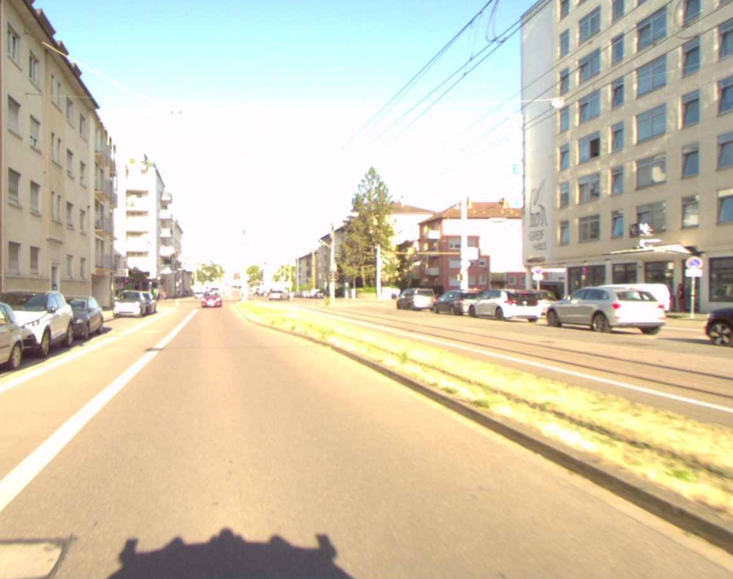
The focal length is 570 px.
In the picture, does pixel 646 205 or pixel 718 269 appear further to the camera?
pixel 646 205

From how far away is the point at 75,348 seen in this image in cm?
1546

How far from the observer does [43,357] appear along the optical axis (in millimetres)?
12169

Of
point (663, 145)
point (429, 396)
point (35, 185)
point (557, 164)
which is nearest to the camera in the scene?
point (429, 396)

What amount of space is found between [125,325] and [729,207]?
31865 millimetres

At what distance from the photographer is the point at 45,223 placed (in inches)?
1009

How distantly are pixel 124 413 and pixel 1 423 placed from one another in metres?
1.60

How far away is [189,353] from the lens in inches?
563

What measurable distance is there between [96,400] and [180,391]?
1425mm

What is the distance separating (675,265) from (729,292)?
311 centimetres

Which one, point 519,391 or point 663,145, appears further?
point 663,145

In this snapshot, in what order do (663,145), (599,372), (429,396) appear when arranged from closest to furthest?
(429,396) < (599,372) < (663,145)

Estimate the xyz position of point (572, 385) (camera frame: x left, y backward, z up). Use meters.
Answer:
(-3.23, -11.16, -1.65)

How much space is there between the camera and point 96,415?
23.4 feet

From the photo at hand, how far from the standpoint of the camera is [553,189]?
166 ft

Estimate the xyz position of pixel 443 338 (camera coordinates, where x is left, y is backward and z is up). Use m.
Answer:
(-2.18, -20.82, -1.65)

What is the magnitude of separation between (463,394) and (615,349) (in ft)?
32.4

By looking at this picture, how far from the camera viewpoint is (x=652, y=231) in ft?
126

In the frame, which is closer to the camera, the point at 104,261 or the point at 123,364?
the point at 123,364

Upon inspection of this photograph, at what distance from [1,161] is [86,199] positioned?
568 inches

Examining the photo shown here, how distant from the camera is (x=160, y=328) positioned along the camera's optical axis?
78.5ft

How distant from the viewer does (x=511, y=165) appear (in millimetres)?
54155

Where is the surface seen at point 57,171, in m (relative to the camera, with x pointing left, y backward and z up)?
(16.34, -27.29, 6.30)
